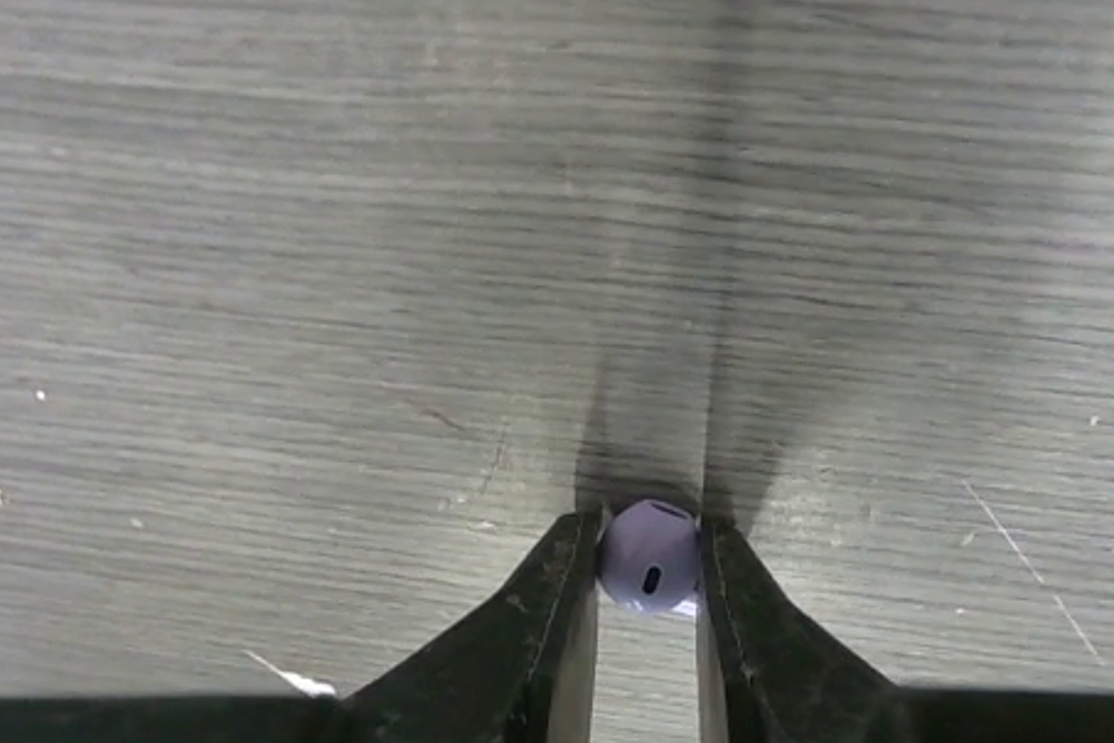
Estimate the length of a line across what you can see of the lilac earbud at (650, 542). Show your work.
True size ~ 1.7 cm
Edge pixels: (650, 500), (650, 611)
Apparent size = 611 - 500 = 111 px
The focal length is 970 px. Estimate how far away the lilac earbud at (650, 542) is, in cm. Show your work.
Depth = focal length * true size / apparent size = 970 * 1.7 / 111 = 14.9 cm
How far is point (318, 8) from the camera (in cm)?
10.0
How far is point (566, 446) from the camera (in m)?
0.14
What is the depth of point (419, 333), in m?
0.13
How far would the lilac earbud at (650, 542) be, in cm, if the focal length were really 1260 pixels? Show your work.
Depth = focal length * true size / apparent size = 1260 * 1.7 / 111 = 19.3 cm
